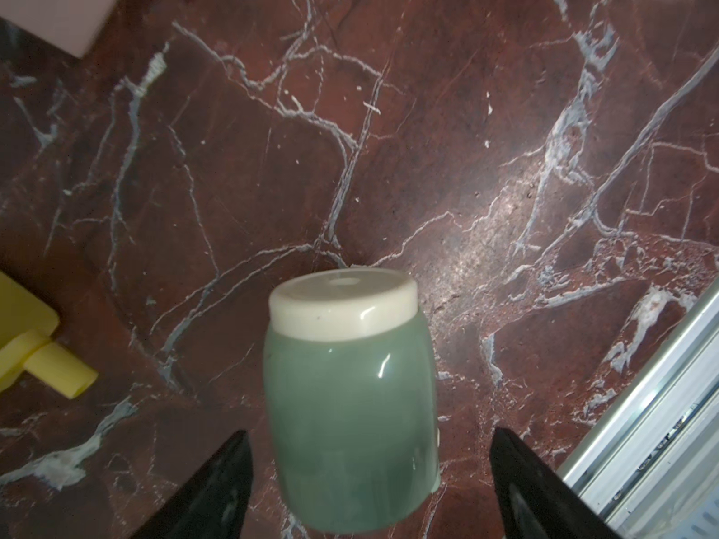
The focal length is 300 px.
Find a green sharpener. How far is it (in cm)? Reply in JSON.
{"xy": [347, 399], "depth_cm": 8.2}
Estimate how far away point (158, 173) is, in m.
0.14
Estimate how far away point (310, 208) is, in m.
0.15
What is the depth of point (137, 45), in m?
0.14
